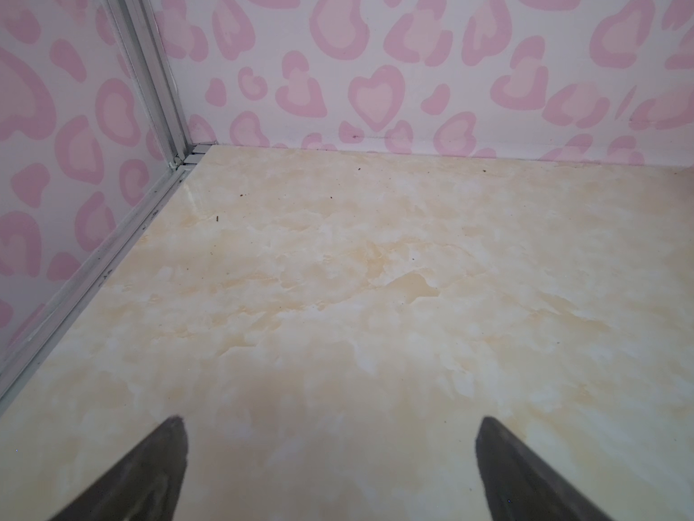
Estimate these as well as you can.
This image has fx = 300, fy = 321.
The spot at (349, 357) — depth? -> 0.213 meters
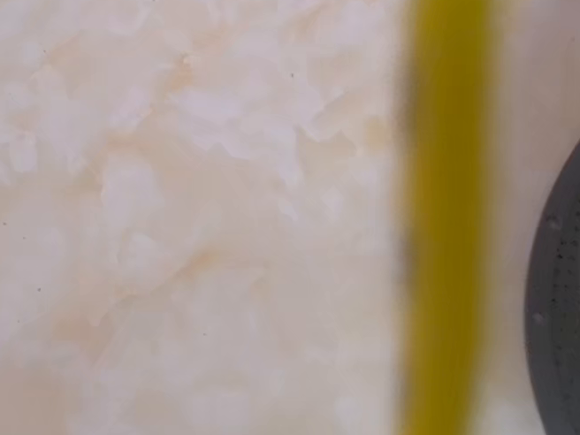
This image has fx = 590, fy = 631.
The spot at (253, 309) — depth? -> 0.217 meters
